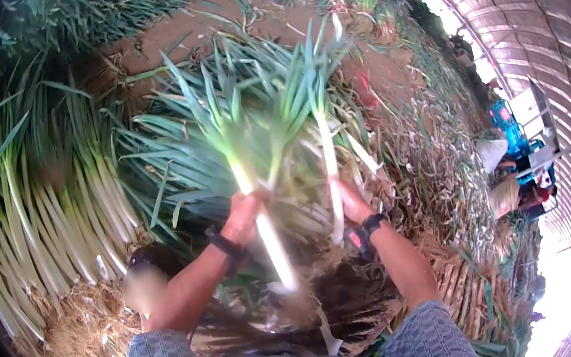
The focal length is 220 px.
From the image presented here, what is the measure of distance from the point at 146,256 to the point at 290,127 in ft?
1.940

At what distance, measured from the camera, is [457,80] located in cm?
274.2

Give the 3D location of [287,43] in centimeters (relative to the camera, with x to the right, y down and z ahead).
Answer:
(1.1, -90.6, 127.3)

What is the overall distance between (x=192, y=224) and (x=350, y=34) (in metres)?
1.871

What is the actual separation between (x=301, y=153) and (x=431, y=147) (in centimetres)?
139.7

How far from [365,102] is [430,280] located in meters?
1.215

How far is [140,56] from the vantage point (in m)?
0.820

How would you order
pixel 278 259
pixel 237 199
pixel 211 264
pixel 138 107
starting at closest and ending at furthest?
1. pixel 211 264
2. pixel 278 259
3. pixel 237 199
4. pixel 138 107

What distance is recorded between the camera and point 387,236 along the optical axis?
42.1 cm

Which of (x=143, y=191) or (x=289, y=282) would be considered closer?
(x=289, y=282)

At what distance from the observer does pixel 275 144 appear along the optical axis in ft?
2.428

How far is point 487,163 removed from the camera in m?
2.114

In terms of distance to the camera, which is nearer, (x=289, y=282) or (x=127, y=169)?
(x=289, y=282)

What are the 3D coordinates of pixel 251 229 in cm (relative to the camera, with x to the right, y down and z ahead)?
(-6.3, 9.4, 39.8)

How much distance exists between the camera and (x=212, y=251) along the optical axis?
1.145ft

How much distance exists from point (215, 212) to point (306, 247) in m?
0.351

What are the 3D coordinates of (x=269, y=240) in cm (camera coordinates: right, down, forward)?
(-2.9, 11.2, 38.4)

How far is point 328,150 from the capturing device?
0.596 m

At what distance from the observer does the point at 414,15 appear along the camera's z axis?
234.4cm

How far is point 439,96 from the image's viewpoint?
2.020 meters

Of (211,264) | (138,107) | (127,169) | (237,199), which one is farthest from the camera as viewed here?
(138,107)

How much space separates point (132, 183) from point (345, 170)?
797 millimetres
